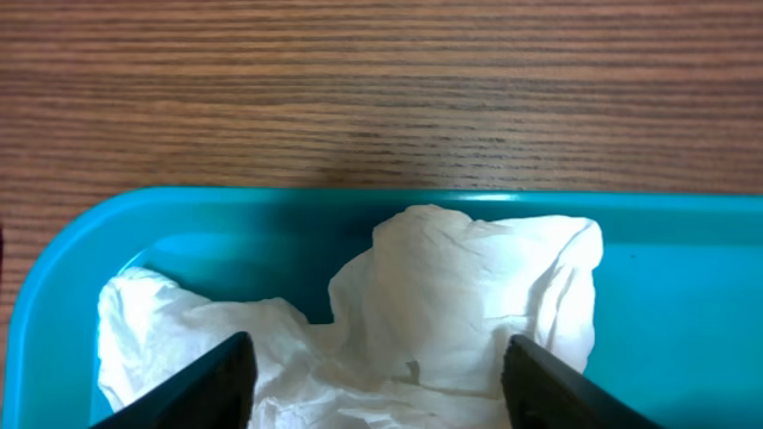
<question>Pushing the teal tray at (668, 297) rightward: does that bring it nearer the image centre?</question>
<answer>no</answer>
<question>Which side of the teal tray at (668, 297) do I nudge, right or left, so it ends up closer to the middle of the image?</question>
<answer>right</answer>
